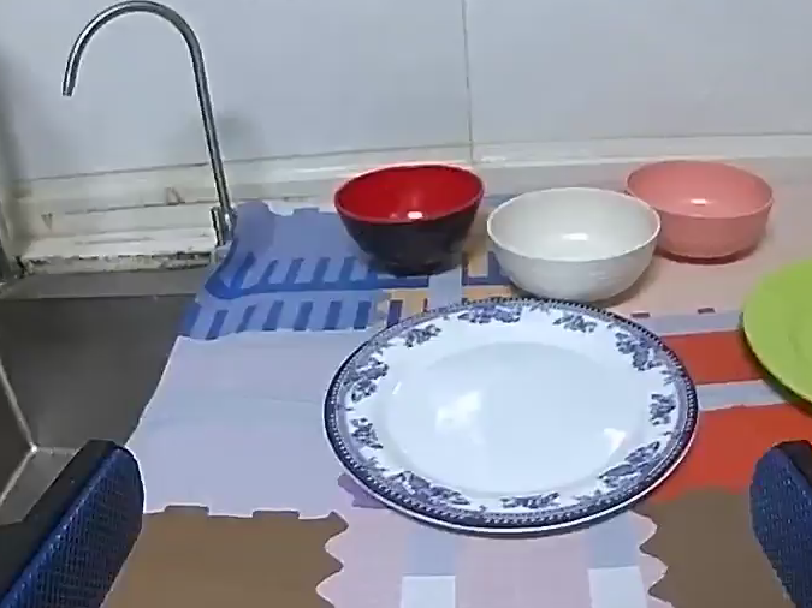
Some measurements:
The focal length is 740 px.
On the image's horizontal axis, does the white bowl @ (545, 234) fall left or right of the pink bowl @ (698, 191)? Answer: left
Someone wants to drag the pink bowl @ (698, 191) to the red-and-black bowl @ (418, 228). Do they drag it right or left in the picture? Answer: left
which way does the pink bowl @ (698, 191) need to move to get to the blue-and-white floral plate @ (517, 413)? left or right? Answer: left
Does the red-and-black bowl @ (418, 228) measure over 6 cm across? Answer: yep
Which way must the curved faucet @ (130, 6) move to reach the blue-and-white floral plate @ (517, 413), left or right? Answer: right
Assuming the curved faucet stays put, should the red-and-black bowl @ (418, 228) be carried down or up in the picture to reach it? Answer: up
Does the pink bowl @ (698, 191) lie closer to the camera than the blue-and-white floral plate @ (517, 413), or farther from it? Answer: farther
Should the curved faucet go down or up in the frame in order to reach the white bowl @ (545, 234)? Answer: down
